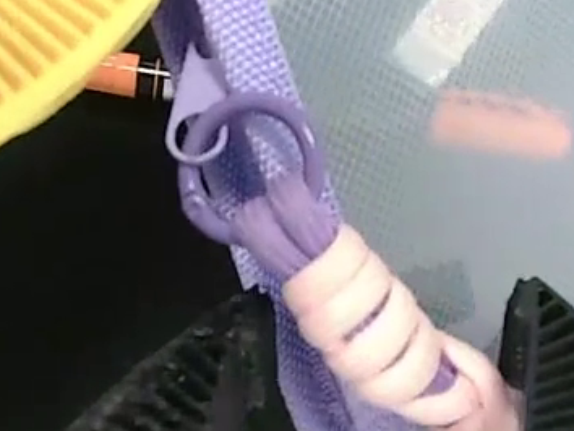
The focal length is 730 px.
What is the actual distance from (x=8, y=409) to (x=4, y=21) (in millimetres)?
131

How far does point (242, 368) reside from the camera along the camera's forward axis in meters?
0.115

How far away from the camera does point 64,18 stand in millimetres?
102

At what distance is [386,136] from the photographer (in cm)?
18.7

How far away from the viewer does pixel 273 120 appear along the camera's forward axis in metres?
0.127

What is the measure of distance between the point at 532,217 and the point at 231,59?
4.52 inches

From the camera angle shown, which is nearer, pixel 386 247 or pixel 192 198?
pixel 192 198

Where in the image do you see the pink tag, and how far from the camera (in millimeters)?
[394,360], 119 millimeters

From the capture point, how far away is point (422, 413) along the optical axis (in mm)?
124

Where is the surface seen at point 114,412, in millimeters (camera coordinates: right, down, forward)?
(-23, 26, 99)

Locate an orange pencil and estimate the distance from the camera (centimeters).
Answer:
[120,78], 19.3 centimeters

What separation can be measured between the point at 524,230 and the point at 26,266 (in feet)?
0.441

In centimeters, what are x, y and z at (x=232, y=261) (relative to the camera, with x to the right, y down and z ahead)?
(-1.5, 1.3, 20.0)

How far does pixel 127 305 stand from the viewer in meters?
0.199

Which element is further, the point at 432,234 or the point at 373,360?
the point at 432,234

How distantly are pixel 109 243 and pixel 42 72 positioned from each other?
105mm

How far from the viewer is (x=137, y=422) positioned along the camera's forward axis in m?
0.098

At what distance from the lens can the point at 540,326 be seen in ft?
0.393
